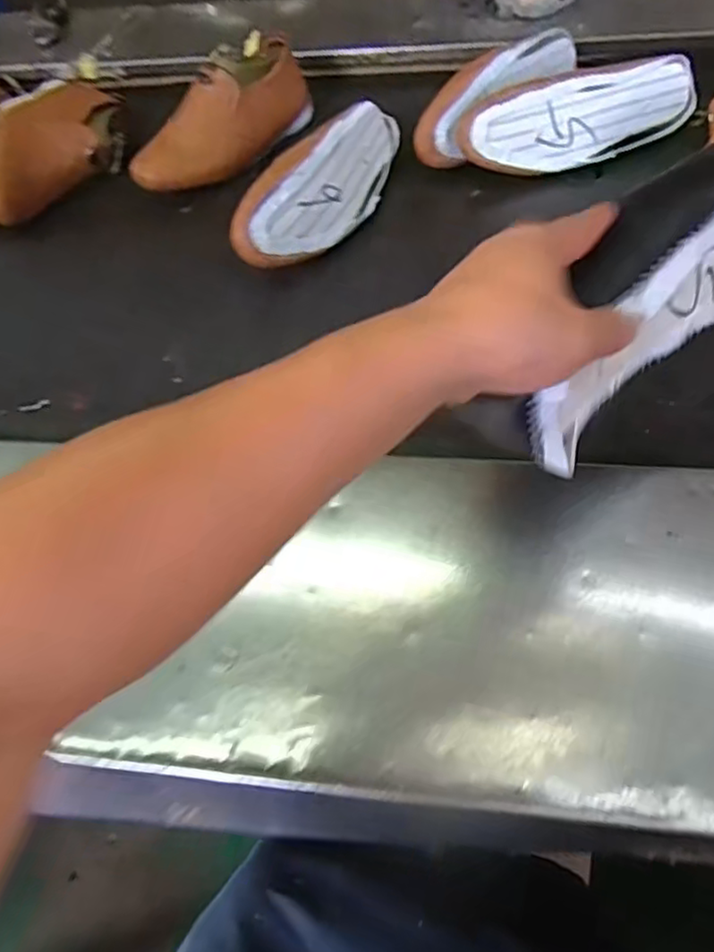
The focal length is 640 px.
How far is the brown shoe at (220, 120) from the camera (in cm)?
74.4
